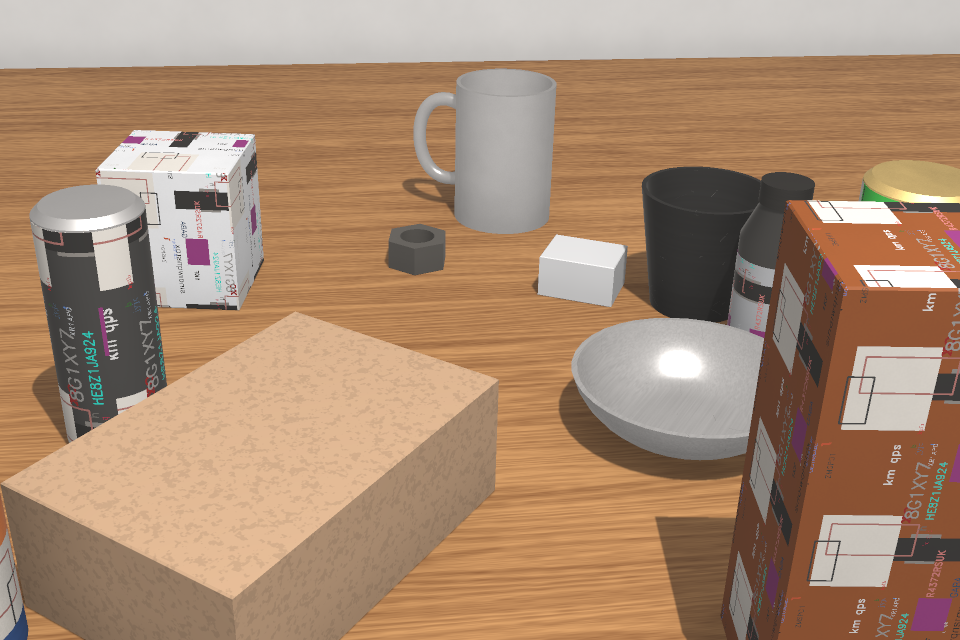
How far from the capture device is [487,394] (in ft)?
1.76

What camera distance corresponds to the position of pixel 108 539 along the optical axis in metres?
0.43

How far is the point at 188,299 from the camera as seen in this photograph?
73.8 cm

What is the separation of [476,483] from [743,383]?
0.18 m

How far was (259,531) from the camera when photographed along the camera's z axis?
43.7cm

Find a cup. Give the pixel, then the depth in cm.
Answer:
(695, 238), 70.3 cm

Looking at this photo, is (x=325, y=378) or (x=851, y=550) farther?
(x=325, y=378)

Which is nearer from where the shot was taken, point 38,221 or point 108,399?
point 38,221

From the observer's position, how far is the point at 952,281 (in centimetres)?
34.8

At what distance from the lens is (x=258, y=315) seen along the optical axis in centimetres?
73.6

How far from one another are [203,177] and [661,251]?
28.8 cm

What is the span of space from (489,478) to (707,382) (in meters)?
0.16

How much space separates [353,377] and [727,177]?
1.102 ft

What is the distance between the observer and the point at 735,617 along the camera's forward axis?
1.540ft

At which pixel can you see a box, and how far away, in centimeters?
[257,492], 45.9 centimeters

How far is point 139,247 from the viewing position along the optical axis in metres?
0.55

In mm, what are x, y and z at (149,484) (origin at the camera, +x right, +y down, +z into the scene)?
(-134, 67, 462)

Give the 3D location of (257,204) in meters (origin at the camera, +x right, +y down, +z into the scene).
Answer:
(-0.152, -0.079, 0.780)

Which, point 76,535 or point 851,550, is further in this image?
point 76,535
